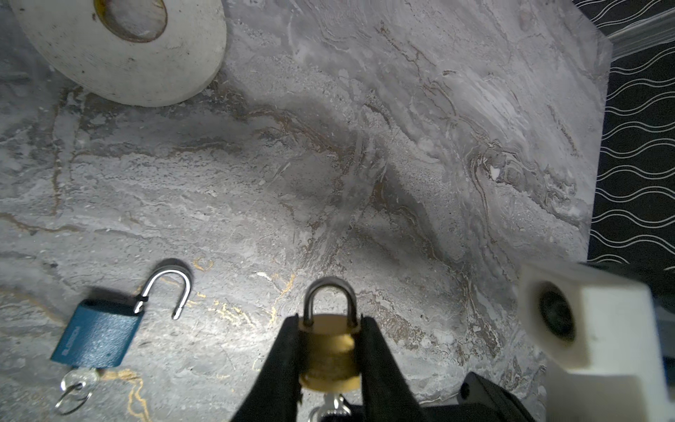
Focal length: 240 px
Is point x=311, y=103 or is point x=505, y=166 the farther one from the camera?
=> Of point x=311, y=103 and point x=505, y=166, the more remote from the camera is point x=505, y=166.
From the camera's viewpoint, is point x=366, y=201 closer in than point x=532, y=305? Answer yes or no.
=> no
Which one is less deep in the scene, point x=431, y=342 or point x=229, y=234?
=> Of point x=431, y=342 and point x=229, y=234, the camera is closer to point x=229, y=234.
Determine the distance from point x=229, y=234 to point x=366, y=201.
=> Between point x=229, y=234 and point x=366, y=201, the distance is 137 mm.
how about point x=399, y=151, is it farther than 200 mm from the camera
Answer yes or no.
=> yes
